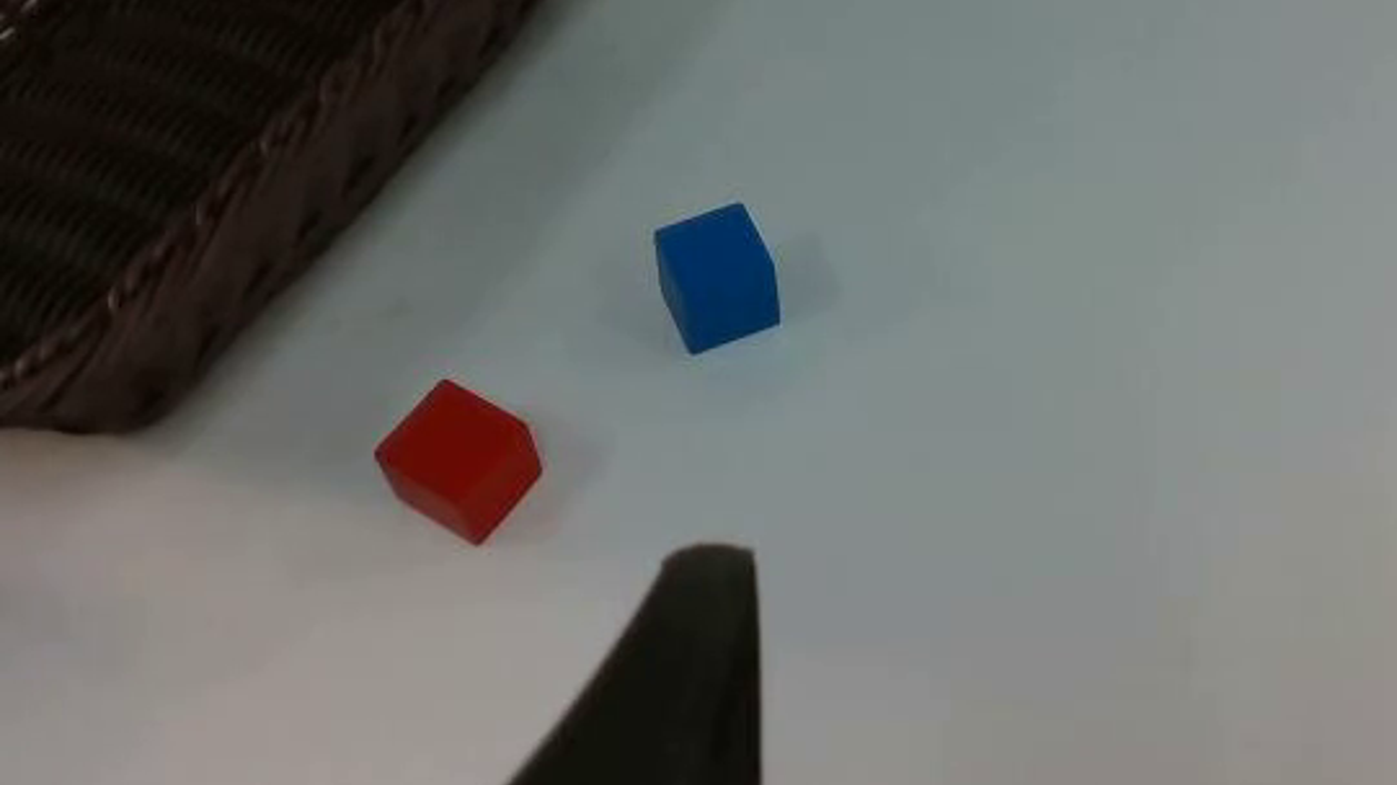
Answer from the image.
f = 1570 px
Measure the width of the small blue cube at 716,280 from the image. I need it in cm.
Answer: 3.4 cm.
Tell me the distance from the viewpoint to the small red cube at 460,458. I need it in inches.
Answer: 16.6 in.
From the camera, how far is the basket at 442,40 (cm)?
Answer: 48.3 cm.
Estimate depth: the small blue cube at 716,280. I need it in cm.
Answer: 45.5 cm.
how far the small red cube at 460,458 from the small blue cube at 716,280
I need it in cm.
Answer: 8.7 cm.
